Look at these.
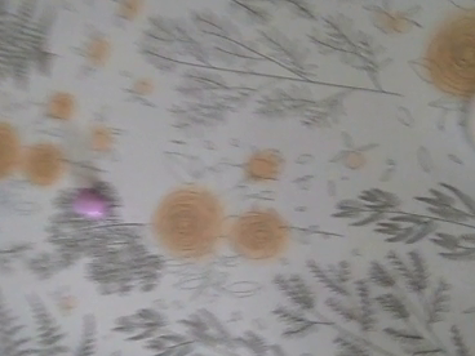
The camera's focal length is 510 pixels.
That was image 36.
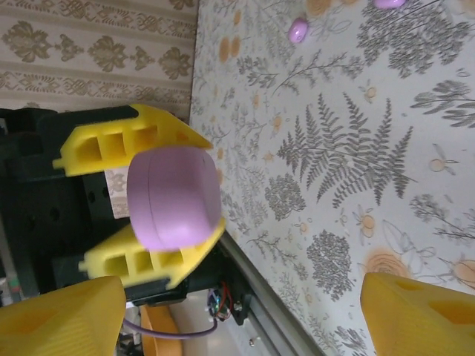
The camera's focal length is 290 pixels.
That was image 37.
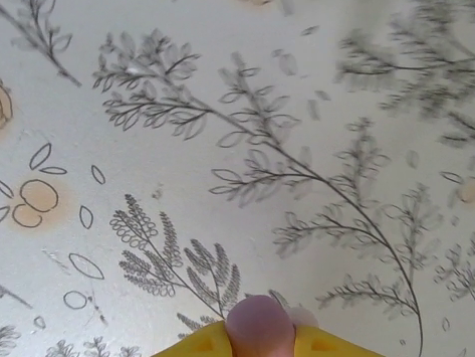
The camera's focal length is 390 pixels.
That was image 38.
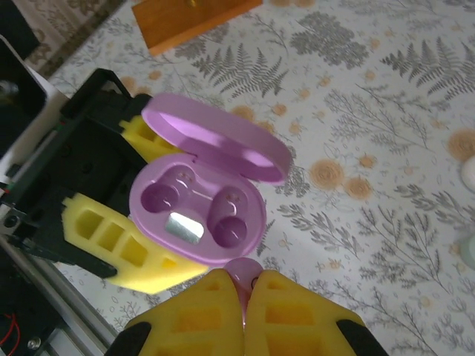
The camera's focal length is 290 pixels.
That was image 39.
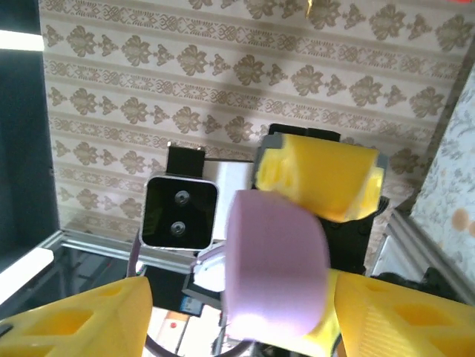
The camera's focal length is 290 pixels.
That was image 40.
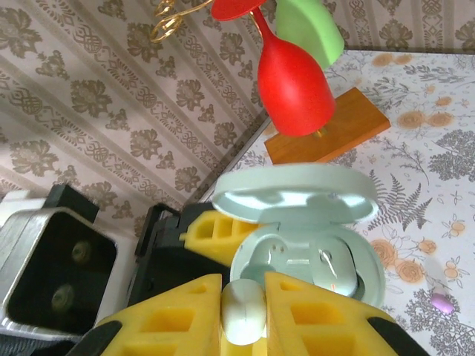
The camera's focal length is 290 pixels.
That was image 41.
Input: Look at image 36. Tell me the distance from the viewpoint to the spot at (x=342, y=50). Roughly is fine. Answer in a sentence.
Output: It's about 29 cm away.
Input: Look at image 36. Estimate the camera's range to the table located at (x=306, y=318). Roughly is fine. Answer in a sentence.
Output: I'd estimate 27 cm.
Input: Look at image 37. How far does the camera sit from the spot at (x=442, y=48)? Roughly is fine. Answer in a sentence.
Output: It's about 17 cm away.
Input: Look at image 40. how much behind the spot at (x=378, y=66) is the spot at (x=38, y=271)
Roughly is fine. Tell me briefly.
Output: By about 10 cm.
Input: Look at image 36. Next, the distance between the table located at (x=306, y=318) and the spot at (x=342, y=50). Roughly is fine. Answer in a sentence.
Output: I get 15 cm.
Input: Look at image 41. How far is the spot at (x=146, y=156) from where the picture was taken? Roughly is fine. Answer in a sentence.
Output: The spot at (x=146, y=156) sits about 62 cm away.
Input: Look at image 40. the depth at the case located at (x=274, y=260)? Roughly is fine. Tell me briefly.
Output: 7 cm from the camera.
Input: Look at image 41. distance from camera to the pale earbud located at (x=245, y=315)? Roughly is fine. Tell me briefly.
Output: Somewhere near 7 cm.
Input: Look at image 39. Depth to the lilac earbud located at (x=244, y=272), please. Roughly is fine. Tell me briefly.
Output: 9 cm, roughly.
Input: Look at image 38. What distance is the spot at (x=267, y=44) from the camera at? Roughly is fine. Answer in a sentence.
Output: The camera is 10 cm from the spot at (x=267, y=44).
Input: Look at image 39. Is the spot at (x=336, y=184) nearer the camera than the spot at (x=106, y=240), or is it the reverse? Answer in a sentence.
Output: That would be the spot at (x=106, y=240).
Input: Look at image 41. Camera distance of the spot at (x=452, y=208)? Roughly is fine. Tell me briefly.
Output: Estimated at 38 cm.
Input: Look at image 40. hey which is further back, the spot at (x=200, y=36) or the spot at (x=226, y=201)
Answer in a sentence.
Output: The spot at (x=200, y=36) is more distant.
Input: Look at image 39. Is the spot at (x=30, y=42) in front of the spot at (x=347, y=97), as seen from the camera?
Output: yes
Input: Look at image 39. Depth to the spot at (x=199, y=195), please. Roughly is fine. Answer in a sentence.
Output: Its depth is about 12 cm.
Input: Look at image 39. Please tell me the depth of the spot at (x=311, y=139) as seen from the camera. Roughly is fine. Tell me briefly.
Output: 39 cm or so.
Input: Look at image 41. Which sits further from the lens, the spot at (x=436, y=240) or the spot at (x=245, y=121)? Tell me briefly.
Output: Looks like the spot at (x=245, y=121).
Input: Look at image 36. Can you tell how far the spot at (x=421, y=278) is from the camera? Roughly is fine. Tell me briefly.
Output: 26 cm or so.
